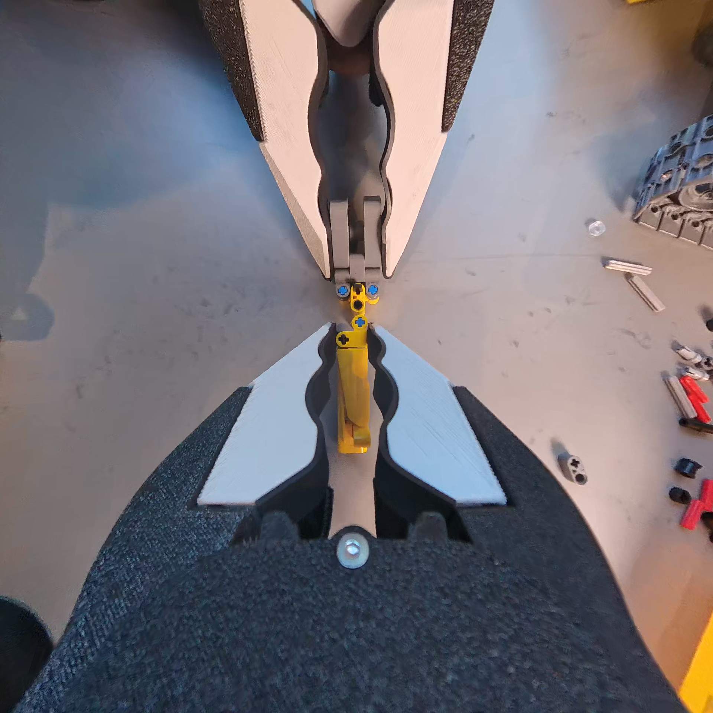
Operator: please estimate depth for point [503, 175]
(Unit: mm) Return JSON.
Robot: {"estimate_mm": 181}
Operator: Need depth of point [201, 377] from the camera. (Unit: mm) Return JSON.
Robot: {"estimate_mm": 171}
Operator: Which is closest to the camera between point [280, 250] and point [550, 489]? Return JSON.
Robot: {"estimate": "point [550, 489]"}
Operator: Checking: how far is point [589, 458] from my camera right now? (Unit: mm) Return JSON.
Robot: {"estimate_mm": 163}
